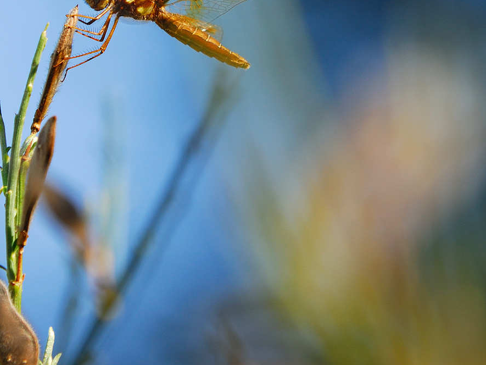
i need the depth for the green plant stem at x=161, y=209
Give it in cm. The green plant stem at x=161, y=209 sits about 11.9 centimeters away.
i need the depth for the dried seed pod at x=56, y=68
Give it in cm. The dried seed pod at x=56, y=68 sits about 10.8 centimeters away.
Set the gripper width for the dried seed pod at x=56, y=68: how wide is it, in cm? Probably around 0.2 centimeters.
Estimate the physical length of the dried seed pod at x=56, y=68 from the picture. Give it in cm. Looks like 1.8 centimeters.
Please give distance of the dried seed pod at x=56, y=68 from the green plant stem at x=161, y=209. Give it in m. I'd say 0.027 meters.
